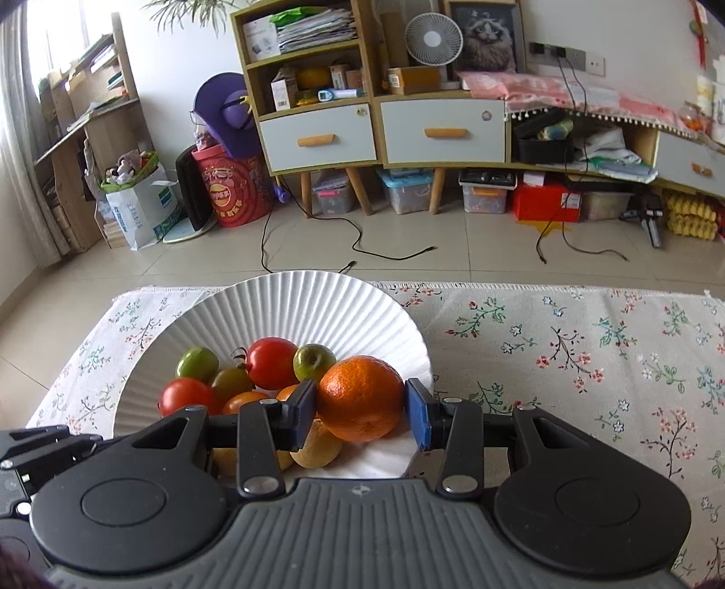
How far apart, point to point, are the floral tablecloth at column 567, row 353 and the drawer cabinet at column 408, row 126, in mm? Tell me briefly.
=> Looks like 844 mm.
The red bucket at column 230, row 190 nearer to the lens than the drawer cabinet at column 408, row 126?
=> No.
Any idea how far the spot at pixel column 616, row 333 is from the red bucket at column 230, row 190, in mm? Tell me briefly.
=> It comes to 1244 mm.
